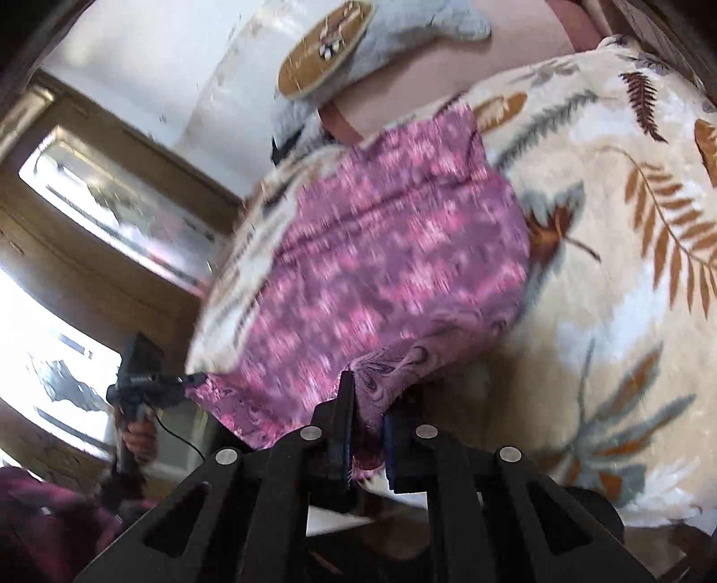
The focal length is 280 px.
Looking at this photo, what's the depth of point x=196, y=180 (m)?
1.139
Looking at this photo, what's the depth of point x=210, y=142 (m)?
1.077
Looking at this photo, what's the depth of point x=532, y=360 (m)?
0.170
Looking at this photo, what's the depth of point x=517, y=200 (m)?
0.226
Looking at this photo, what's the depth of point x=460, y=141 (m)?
0.311
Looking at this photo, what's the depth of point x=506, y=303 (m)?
0.189
